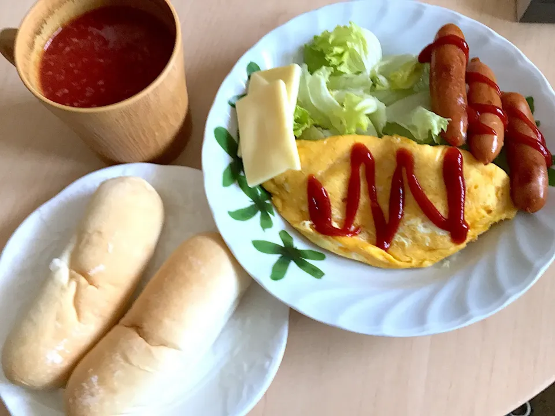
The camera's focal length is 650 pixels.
How far from the ketchup drizzle at pixel (395, 197) is the sliced cheese at pixel (266, 133), in mm? Answer: 97
Longest side of the omelette — how long, in mm? Answer: 172
How much is the width of the sliced cheese at pixel (266, 133), in mm? Answer: 34
